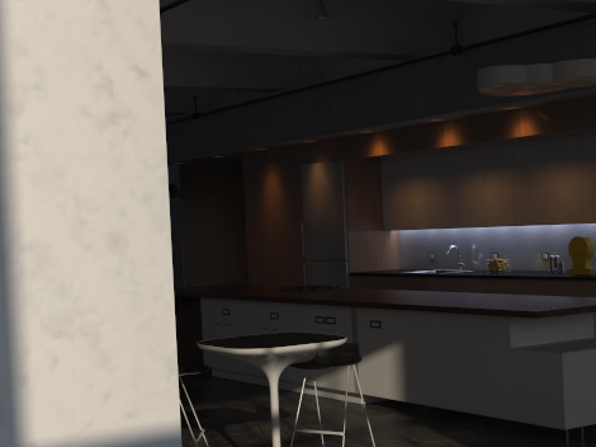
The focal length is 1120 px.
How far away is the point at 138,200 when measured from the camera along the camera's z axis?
1.26 meters

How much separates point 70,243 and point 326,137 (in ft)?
41.5

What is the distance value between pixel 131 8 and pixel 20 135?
0.64 feet

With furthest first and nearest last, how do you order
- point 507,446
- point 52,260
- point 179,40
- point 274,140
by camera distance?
point 274,140
point 179,40
point 507,446
point 52,260

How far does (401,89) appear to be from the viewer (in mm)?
12092

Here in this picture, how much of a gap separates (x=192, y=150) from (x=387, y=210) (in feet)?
11.8

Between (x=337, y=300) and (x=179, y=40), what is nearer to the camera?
(x=337, y=300)

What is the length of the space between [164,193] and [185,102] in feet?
53.5

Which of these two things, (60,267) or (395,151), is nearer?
(60,267)

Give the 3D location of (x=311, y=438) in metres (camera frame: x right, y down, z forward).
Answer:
(0.10, 1.67, 8.65)

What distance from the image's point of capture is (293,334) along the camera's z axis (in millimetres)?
7319

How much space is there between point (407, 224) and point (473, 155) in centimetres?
147

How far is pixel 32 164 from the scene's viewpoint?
120cm

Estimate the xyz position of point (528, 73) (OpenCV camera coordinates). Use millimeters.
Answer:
(1739, -1134, 8524)

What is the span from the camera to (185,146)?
16.5 m

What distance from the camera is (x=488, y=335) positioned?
8.61 metres

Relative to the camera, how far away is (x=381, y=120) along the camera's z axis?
12.4 metres

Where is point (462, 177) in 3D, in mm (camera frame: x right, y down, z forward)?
(1881, -528, 12876)

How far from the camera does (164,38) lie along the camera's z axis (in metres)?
10.9

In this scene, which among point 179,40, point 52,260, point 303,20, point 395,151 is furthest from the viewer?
point 395,151

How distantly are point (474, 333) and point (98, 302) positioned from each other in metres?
7.72

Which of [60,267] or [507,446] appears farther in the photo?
[507,446]

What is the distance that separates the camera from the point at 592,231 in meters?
11.5
